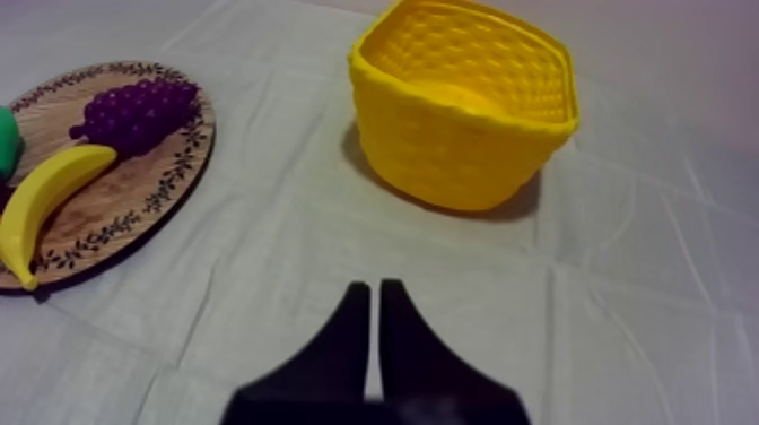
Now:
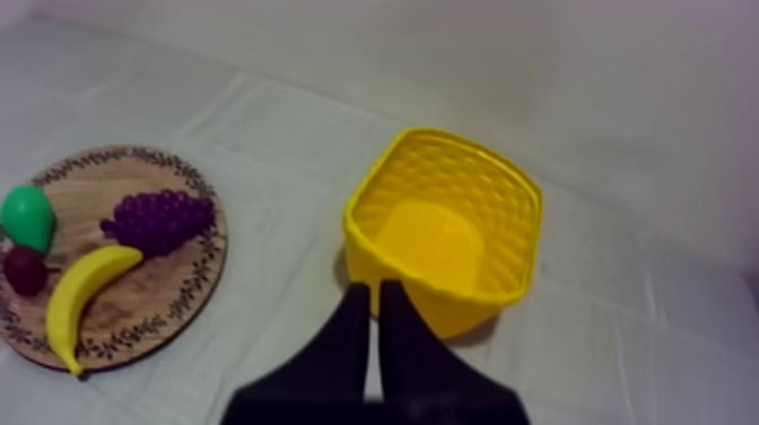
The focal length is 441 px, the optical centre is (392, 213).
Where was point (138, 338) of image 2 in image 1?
[106, 239]
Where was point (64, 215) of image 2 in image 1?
[33, 137]
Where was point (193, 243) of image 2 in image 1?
[175, 136]
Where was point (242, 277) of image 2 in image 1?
[233, 165]
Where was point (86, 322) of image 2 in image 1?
[47, 235]
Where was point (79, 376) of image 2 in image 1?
[36, 296]
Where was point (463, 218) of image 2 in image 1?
[482, 96]
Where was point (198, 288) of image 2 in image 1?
[179, 177]
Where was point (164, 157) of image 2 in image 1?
[143, 67]
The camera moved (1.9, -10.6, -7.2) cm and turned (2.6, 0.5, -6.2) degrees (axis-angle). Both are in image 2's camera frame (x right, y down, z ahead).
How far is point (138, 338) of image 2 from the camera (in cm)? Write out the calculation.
Match in image 1: (106, 239)
Lens distortion: too large to triangulate
Depth by eye ≈ 34.4 cm
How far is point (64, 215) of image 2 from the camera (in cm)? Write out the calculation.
Match in image 1: (33, 137)
Lens distortion: too large to triangulate
Depth by eye ≈ 41.2 cm
